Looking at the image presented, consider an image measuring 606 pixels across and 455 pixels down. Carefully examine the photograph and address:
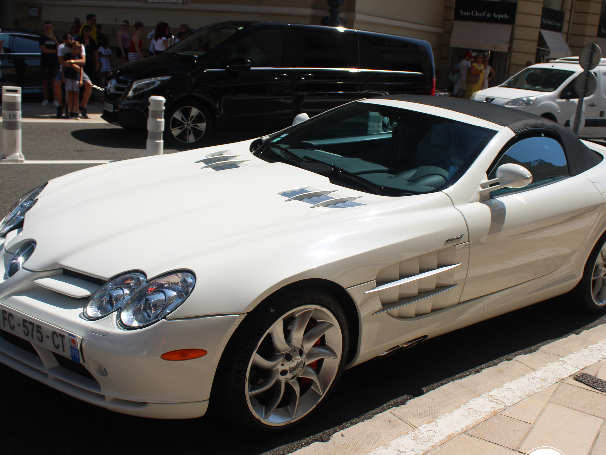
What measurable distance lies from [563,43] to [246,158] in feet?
76.2

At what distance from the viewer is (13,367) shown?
2757mm

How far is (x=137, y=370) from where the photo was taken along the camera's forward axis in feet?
8.12

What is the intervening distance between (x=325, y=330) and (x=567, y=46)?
81.6ft

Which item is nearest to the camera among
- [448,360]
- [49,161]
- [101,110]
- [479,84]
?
[448,360]

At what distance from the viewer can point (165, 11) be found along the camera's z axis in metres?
20.3

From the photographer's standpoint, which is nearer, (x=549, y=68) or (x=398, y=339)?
(x=398, y=339)

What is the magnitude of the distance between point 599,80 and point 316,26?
764 centimetres

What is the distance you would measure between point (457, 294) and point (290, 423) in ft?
3.80

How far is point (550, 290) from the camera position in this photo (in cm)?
416

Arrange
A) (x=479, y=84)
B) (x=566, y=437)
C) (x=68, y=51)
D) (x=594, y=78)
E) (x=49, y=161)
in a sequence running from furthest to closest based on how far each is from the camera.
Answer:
1. (x=479, y=84)
2. (x=68, y=51)
3. (x=594, y=78)
4. (x=49, y=161)
5. (x=566, y=437)

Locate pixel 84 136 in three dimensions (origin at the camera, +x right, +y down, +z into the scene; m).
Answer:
(-3.45, -1.43, 10.31)

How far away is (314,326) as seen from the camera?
289 cm

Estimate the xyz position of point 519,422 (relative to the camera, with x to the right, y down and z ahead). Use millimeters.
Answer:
(1048, 939, 3185)

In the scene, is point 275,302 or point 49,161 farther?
point 49,161

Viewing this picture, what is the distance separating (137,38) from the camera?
54.5 feet

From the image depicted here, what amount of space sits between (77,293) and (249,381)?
79cm

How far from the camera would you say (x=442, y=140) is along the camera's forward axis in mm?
3858

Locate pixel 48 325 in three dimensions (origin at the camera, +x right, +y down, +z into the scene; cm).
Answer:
(-101, 39, 259)

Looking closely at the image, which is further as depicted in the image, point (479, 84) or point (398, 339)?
point (479, 84)

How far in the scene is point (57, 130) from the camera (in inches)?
417

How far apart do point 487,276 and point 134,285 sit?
1.96 meters

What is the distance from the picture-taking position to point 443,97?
4.50m
